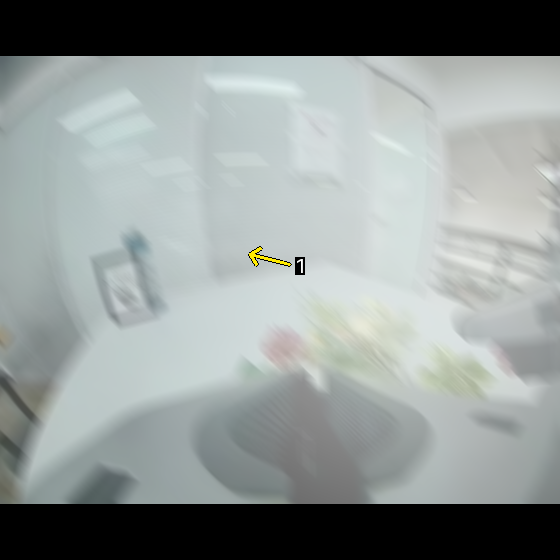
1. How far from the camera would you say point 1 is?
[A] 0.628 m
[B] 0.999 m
B
